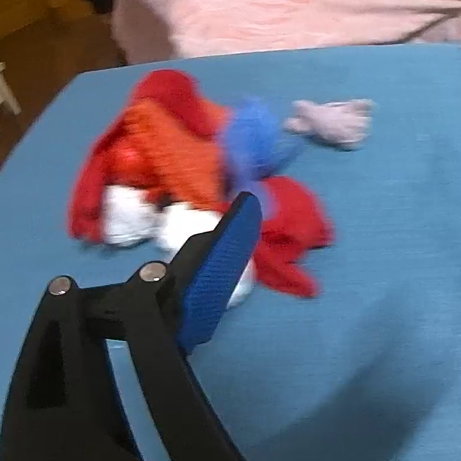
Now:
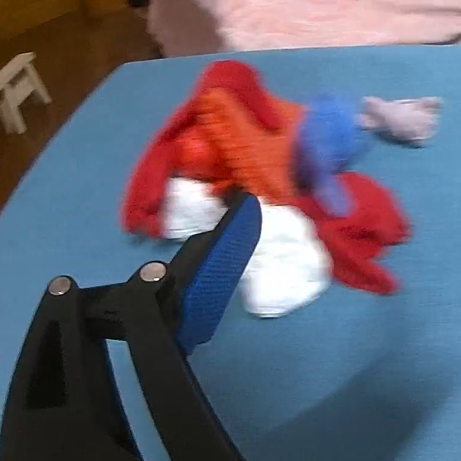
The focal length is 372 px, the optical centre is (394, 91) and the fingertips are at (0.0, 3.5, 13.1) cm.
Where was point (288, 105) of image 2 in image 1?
[220, 111]
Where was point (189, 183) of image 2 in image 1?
[124, 190]
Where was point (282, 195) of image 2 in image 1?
[209, 201]
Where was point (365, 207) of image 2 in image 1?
[287, 212]
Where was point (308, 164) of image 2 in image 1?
[231, 170]
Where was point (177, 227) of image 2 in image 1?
[116, 233]
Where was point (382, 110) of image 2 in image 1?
[312, 113]
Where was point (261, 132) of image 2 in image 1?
[192, 139]
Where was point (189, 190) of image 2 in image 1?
[124, 197]
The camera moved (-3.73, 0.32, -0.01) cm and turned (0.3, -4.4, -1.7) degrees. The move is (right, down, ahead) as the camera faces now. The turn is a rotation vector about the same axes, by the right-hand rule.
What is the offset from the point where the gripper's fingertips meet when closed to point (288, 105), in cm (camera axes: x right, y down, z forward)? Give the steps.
In image 1: (220, 111)
Lens distortion: too large to triangulate
Depth ≈ 34.2 cm
Right of the camera ≈ -10.1 cm
Down from the camera ≈ 1.4 cm
Offset = (right, down, depth) − fingertips = (-10.1, 1.4, 34.2) − (0.0, 3.5, 13.1) = (-10.1, -2.1, 21.1) cm
Between the fingers? no
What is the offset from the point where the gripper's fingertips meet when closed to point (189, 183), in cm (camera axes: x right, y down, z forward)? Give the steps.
In image 1: (124, 190)
Lens distortion: too large to triangulate
Depth ≈ 21.8 cm
Right of the camera ≈ -13.9 cm
Down from the camera ≈ 6.2 cm
Offset = (right, down, depth) − fingertips = (-13.9, 6.2, 21.8) − (0.0, 3.5, 13.1) = (-13.9, 2.7, 8.7) cm
Between the fingers? no
